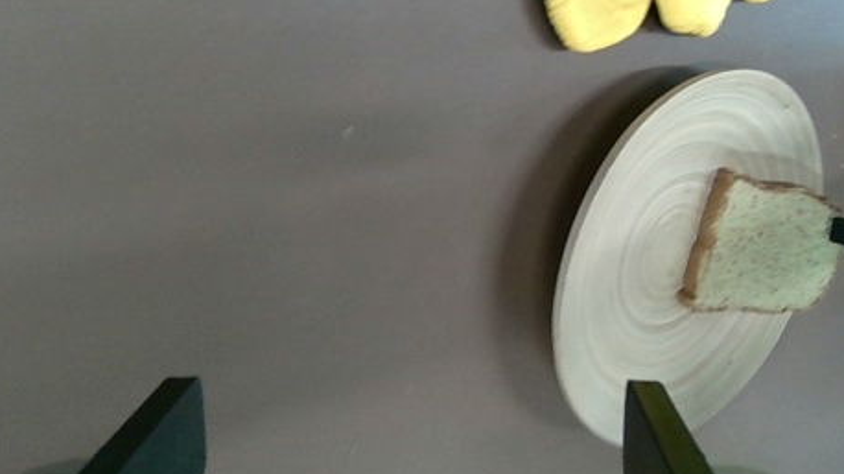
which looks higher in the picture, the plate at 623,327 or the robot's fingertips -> the plate at 623,327
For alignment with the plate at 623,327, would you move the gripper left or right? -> right
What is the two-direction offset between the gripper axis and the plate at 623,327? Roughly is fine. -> 13 centimeters right; 10 centimeters down
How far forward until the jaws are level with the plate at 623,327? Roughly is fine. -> approximately 37 centimeters
